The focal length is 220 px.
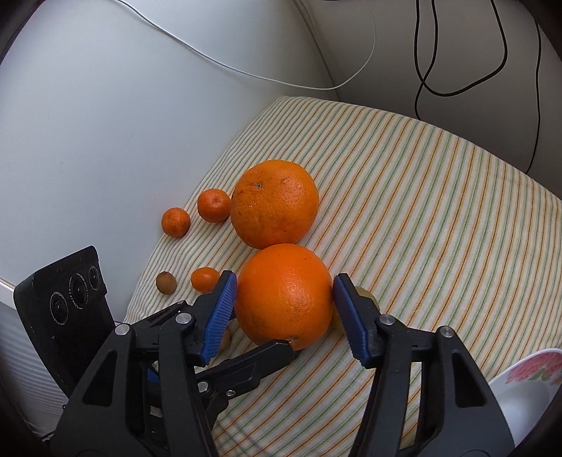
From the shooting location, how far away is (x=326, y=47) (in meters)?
0.288

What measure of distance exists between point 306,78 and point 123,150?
317 mm

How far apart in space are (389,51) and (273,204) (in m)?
0.289

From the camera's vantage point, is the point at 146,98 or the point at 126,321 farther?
the point at 126,321

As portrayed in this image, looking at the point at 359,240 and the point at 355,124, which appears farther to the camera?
the point at 355,124

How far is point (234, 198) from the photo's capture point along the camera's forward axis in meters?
0.161

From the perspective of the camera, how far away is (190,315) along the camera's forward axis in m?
0.076

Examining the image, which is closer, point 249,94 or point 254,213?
point 254,213

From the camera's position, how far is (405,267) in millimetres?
131

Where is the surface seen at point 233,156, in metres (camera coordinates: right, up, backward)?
(-0.066, 0.086, -0.272)

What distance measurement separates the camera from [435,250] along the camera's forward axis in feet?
0.410

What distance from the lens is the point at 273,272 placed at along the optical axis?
0.369 ft

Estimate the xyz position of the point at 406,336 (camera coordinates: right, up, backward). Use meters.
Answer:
(0.046, -0.042, -0.062)

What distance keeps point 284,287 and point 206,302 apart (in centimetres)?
4.0

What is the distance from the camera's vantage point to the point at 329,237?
16.9 cm

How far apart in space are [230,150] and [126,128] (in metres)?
0.147

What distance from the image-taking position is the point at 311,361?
0.429ft

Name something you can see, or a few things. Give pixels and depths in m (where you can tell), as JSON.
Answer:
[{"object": "floral bowl", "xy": [527, 380]}, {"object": "small glossy orange fruit", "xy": [204, 278], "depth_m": 0.185}, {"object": "smooth orange", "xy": [285, 295], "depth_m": 0.105}, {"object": "striped cloth", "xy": [439, 211], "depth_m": 0.133}]
